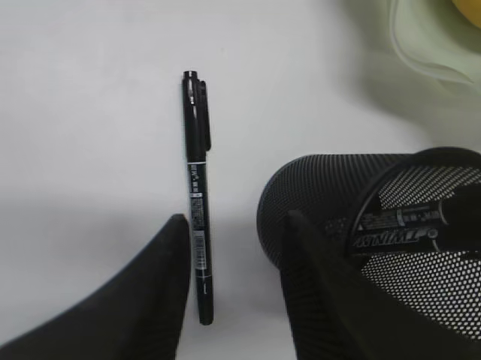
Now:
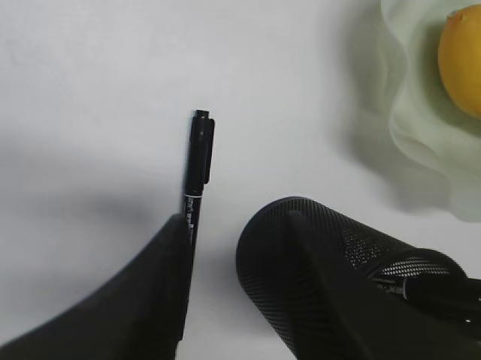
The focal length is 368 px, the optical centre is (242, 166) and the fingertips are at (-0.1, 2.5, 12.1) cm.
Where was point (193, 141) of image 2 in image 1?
[186, 103]
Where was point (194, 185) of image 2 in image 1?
[195, 151]
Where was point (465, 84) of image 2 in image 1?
out of view
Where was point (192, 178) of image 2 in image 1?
[192, 143]
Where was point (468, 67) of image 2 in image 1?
out of view
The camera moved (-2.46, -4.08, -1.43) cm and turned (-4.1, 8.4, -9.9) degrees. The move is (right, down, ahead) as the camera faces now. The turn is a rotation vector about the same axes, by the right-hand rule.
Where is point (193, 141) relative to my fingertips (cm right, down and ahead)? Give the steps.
In image 1: (186, 103)
Lens distortion: small
Without the rotation = (186, 103) rotated by (4.1, -8.4, 9.9) degrees = (143, 59)
Shift in y = 59 - 141 = -82 px
Pixels from centre = 59 - 166 = -107 px
Depth = (focal length * move down - pixels from centre * move ahead) / shift = (368 * (-4.08) - (-107) * (-1.43)) / (-82) = (-1501.44 - 153.01) / (-82) = -1654.45 / (-82) = 20.2 cm
Right of the camera = (x - centre x) * depth / focal length = (193 - 242) * 20.2 / 368 = -2.7 cm
Down from the camera = (y - centre y) * depth / focal length = (141 - 166) * 20.2 / 368 = -1.4 cm
From the fingertips = (right, down, depth) - fingertips = (-2.7, -1.4, 20.2) - (-0.1, 2.5, 12.1) = (-2.6, -3.9, 8.1) cm
Between the fingers? no
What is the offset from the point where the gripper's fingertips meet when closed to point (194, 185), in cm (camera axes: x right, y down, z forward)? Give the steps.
In image 1: (195, 151)
Lens distortion: small
Without the rotation = (195, 151) rotated by (4.1, -8.4, 9.9) degrees = (144, 111)
Shift in y = 111 - 185 = -74 px
Pixels from centre = 111 - 166 = -55 px
Depth = (focal length * move down - pixels from centre * move ahead) / shift = (368 * (-4.08) - (-55) * (-1.43)) / (-74) = (-1501.44 - 78.65) / (-74) = -1580.09 / (-74) = 21.4 cm
Right of the camera = (x - centre x) * depth / focal length = (194 - 242) * 21.4 / 368 = -2.8 cm
Down from the camera = (y - centre y) * depth / focal length = (185 - 166) * 21.4 / 368 = 1.1 cm
From the fingertips = (right, down, depth) - fingertips = (-2.8, 1.1, 21.4) - (-0.1, 2.5, 12.1) = (-2.7, -1.4, 9.3) cm
Between the fingers? no
